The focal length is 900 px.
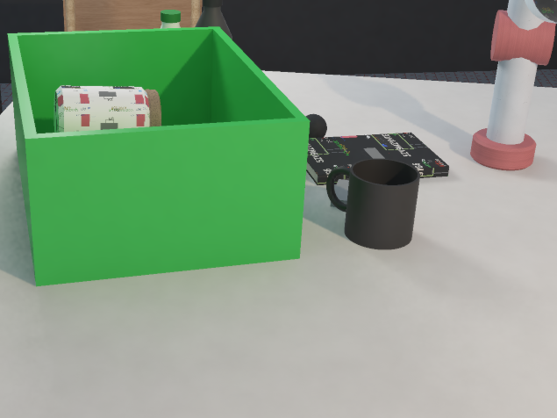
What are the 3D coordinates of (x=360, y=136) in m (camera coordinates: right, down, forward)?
(0.124, -0.110, 1.373)

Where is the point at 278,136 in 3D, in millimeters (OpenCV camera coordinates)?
(0, -78, 972)

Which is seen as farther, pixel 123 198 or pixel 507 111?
pixel 507 111

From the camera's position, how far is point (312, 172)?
1.26 metres

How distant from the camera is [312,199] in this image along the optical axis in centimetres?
119.7

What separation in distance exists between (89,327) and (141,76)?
1.673ft

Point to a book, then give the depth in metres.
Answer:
(369, 147), 1.333 metres

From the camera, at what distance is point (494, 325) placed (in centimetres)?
94.3

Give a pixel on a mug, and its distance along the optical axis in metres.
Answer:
[376, 204], 1.055 metres

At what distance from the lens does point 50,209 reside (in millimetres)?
927

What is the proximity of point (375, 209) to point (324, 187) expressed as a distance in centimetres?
18.6

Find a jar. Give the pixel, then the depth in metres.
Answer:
(105,108), 1.095 metres

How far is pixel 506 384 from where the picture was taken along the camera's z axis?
851 millimetres

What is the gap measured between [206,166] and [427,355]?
0.30m

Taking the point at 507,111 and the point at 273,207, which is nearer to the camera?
the point at 273,207

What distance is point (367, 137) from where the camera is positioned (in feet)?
4.50

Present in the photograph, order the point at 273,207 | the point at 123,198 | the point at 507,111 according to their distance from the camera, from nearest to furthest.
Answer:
the point at 123,198, the point at 273,207, the point at 507,111

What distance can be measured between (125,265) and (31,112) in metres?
0.19

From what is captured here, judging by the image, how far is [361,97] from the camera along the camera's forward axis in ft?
5.21

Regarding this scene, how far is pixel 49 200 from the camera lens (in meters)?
0.92
